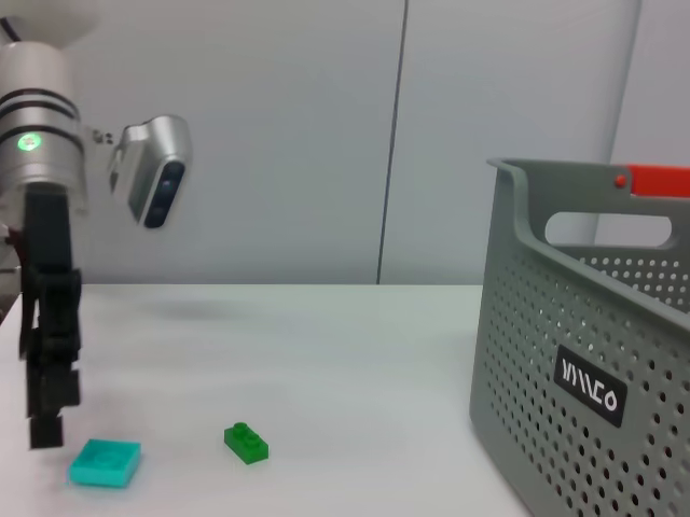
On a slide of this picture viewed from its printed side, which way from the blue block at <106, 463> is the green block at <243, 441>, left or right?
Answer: Right.
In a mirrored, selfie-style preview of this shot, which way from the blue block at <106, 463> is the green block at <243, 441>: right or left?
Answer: Left.
